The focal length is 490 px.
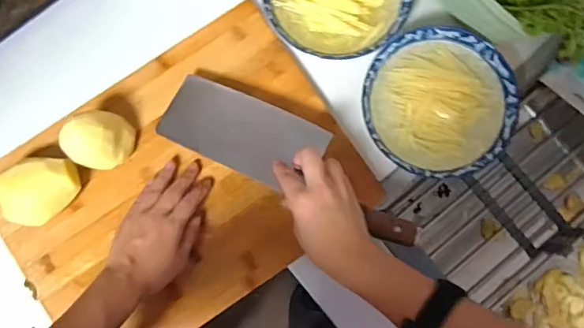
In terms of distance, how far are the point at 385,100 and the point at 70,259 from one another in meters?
0.426

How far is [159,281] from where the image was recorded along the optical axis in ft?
1.655

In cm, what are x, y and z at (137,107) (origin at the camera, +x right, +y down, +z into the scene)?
(-19.2, -7.0, 61.3)

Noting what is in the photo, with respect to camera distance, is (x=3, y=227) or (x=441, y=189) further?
(x=441, y=189)

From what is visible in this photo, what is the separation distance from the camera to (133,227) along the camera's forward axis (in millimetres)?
523

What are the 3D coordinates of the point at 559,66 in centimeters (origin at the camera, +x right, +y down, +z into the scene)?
(31.9, -11.6, 58.5)

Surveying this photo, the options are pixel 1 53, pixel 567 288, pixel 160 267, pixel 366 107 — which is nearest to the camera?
pixel 160 267

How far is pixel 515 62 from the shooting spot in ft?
2.060

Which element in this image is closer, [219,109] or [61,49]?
[219,109]

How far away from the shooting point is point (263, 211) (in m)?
0.593

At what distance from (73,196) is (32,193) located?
41 millimetres

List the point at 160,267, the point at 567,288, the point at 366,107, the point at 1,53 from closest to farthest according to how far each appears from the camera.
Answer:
the point at 160,267
the point at 366,107
the point at 1,53
the point at 567,288

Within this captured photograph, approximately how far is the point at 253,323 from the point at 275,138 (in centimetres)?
81.8

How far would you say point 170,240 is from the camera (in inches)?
20.54

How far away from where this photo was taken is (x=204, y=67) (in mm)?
618

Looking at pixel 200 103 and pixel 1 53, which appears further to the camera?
pixel 1 53

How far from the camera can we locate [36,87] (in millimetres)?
683

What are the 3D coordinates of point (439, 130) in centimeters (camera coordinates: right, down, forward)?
(17.8, -4.0, 59.1)

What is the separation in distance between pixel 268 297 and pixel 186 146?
0.791m

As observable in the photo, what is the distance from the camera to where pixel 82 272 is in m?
0.586

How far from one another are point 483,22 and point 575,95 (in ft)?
0.465

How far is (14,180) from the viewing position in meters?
0.540

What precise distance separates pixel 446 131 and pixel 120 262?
39.6 cm
